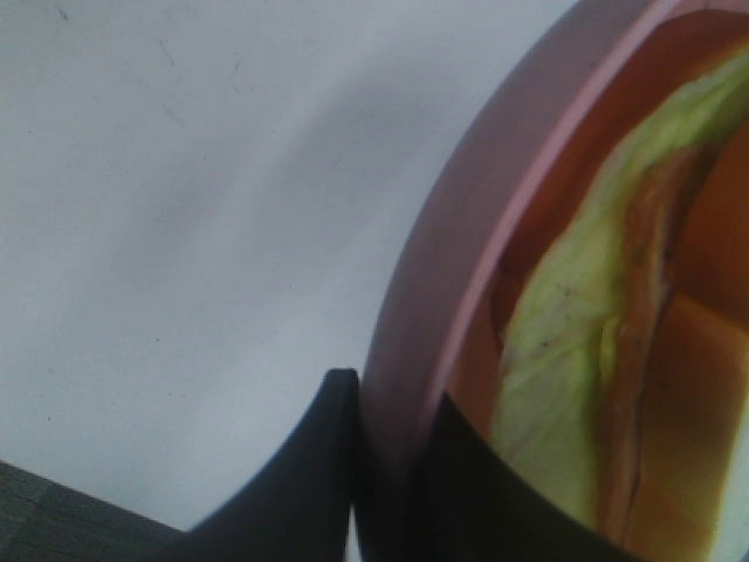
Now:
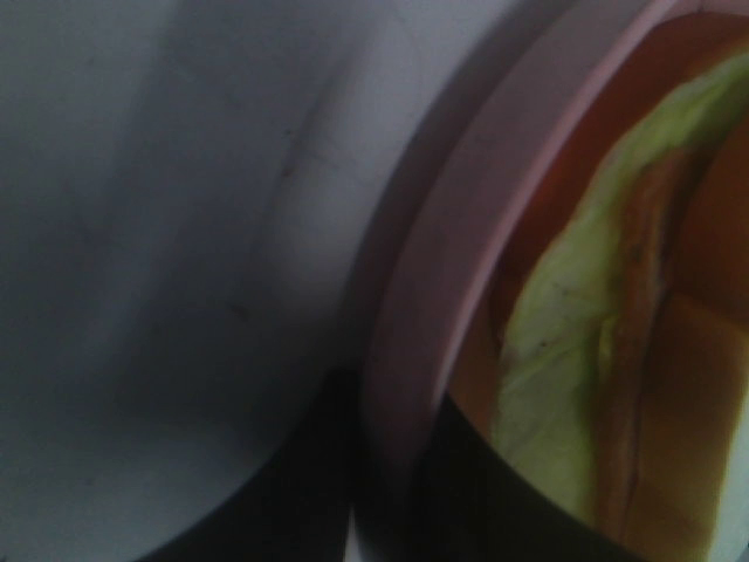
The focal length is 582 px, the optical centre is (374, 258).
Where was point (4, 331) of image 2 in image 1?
out of view
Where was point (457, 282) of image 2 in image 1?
moved
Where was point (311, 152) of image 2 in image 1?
out of view
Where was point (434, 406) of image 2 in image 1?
on the gripper
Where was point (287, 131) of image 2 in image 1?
out of view
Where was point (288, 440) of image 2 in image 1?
on the gripper
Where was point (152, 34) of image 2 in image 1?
out of view
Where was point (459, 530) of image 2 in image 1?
on the gripper
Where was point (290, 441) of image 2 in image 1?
on the gripper
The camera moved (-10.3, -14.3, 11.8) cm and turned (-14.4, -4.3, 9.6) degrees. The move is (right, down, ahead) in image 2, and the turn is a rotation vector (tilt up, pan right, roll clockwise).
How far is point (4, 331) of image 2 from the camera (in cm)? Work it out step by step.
In image 1: out of view, so can't triangulate
Estimated depth: about 8.3 cm
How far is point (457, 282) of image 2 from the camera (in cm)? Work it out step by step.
In image 1: it moved, so can't triangulate
Estimated depth: about 8.1 cm
